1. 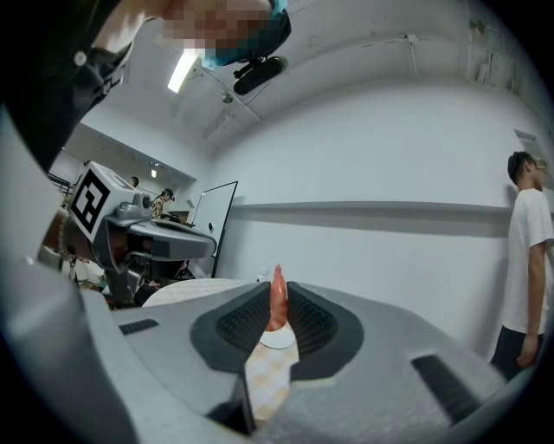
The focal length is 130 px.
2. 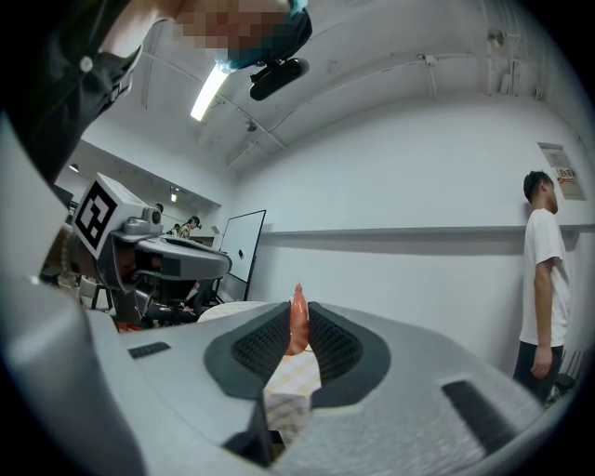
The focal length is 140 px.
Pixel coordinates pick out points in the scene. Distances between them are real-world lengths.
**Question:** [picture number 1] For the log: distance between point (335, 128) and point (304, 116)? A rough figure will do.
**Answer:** 550 millimetres

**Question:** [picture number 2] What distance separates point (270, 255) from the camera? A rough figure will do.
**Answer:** 1858 millimetres

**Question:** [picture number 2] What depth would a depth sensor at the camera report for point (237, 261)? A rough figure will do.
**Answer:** 1771 millimetres

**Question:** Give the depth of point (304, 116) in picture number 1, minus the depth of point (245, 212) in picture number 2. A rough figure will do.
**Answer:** -1131 millimetres

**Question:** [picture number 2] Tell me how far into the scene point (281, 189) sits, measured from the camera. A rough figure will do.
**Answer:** 1874 millimetres

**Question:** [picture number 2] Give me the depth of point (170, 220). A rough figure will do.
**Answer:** 4963 millimetres

